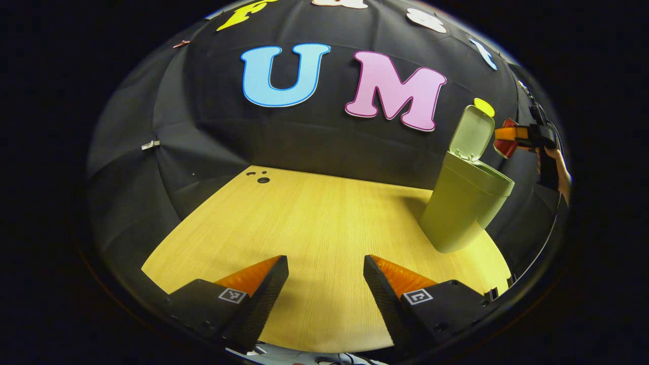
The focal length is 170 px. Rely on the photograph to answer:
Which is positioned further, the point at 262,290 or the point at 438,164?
the point at 438,164

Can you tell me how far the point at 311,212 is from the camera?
0.486 meters

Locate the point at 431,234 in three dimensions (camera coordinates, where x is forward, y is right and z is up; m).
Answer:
(0.399, 0.325, -0.163)

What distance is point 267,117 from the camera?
53.2 centimetres

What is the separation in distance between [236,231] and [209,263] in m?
0.128

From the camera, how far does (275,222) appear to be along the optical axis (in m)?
0.423

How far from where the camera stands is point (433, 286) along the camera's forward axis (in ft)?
0.227

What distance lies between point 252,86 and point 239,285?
0.643m

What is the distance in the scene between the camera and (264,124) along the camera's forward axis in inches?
21.69

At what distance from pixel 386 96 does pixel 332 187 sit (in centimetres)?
44.3

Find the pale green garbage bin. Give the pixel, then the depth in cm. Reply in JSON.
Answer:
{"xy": [464, 203], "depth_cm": 28.0}

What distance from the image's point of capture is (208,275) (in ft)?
0.753

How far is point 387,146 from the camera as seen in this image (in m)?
0.573

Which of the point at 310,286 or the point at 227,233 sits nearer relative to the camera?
the point at 310,286

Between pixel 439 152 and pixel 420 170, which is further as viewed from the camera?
pixel 420 170

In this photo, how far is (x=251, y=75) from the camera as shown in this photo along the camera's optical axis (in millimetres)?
408

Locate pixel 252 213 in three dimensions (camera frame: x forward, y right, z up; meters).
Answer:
(0.442, -0.214, -0.087)
